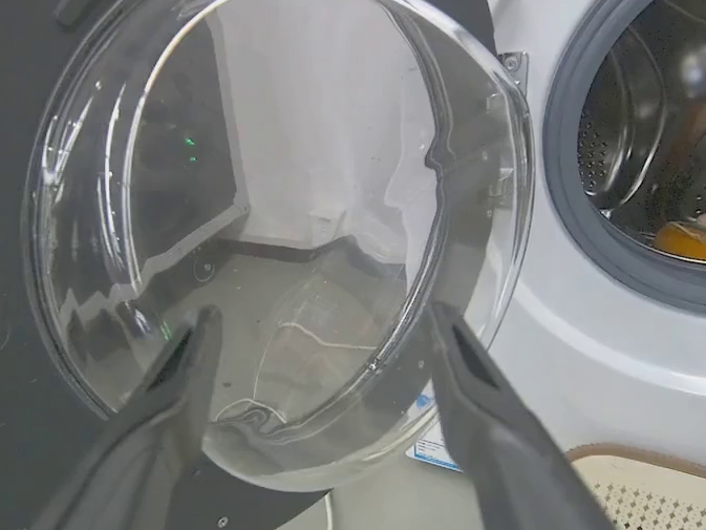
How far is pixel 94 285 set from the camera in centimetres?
22.7

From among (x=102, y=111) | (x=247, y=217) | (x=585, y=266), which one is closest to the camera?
(x=102, y=111)

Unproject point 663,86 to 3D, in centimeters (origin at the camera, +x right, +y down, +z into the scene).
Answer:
(43.7, -25.1, 73.8)

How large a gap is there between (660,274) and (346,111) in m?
0.37

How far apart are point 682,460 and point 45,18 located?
655 millimetres

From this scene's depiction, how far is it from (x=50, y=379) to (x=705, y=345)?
21.73 inches

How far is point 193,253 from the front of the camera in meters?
0.25

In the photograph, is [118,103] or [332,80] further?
[332,80]

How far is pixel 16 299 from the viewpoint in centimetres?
21.3

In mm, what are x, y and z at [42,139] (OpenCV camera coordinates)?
(-128, -52, 206)

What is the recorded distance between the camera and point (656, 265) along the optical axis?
0.49 meters

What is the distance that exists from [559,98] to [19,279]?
1.419 feet

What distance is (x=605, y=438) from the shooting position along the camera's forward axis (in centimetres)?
56.8

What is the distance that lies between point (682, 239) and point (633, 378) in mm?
244

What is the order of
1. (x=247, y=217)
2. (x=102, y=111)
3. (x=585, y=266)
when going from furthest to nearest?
(x=585, y=266), (x=247, y=217), (x=102, y=111)

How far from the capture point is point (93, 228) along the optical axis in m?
0.22

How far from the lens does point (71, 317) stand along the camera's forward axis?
22.6cm

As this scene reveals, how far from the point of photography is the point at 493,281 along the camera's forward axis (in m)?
0.34

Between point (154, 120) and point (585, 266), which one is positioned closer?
point (154, 120)

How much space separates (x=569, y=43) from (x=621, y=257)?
0.664ft

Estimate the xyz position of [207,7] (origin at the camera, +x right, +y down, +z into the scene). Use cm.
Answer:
(-6.5, -11.4, 22.8)

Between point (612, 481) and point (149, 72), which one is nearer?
point (149, 72)

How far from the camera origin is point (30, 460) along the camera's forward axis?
0.764 feet
